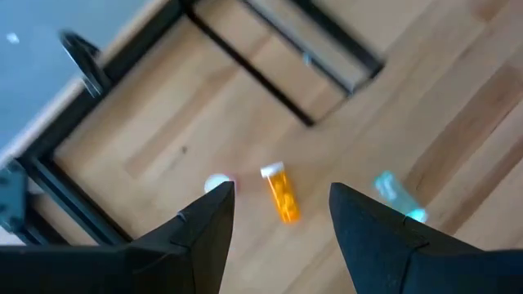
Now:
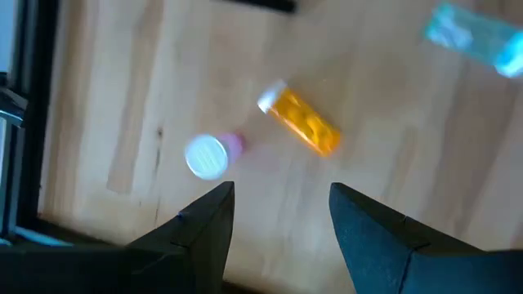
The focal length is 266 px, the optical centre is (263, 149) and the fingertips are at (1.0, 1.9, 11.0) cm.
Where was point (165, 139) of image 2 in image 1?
[186, 156]
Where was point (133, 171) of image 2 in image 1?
[150, 165]
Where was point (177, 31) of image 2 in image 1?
[233, 96]
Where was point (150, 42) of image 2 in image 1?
[212, 92]
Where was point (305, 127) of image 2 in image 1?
[281, 198]
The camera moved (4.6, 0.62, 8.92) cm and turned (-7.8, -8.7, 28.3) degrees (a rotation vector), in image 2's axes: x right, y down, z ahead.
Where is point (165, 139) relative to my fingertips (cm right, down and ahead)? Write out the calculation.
In image 1: (186, 156)
Lens distortion: small
Corrected for the turn = (186, 156) rotated by (7.8, 8.7, -28.3) degrees = (230, 146)
Disparity in x = 230 - 165 = 65 px
Pixels from centre = 230 - 263 = -33 px
Depth = (focal length × move right - pixels from centre × move ahead) / disparity = (266 × 4.6 - (-33) × 8.92) / 65 = (1223.6 - (-294.36)) / 65 = 1517.96 / 65 = 23.4 cm
Right of the camera = (x - centre x) × depth / focal length = (165 - 263) × 23.4 / 266 = -8.6 cm
Down from the camera = (y - centre y) × depth / focal length = (139 - 149) × 23.4 / 266 = -0.9 cm
From the fingertips = (right, down, depth) - fingertips = (-8.6, -0.9, 23.4) - (1.0, 1.9, 11.0) = (-9.6, -2.8, 12.4) cm
Between the fingers? no
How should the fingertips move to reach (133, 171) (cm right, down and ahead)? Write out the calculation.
In image 1: (150, 165)
Lens distortion: small
Corrected for the turn = (150, 165) rotated by (7.8, 8.7, -28.3) degrees = (206, 170)
Disparity in x = 206 - 133 = 73 px
Pixels from centre = 206 - 263 = -57 px
Depth = (focal length × move right - pixels from centre × move ahead) / disparity = (266 × 4.6 - (-57) × 8.92) / 73 = (1223.6 - (-508.44)) / 73 = 1732.04 / 73 = 23.7 cm
Right of the camera = (x - centre x) × depth / focal length = (133 - 263) × 23.7 / 266 = -11.6 cm
Down from the camera = (y - centre y) × depth / focal length = (171 - 149) × 23.7 / 266 = 2.0 cm
From the fingertips = (right, down, depth) - fingertips = (-11.6, 2.0, 23.7) - (1.0, 1.9, 11.0) = (-12.6, 0.1, 12.7) cm
Between the fingers? no
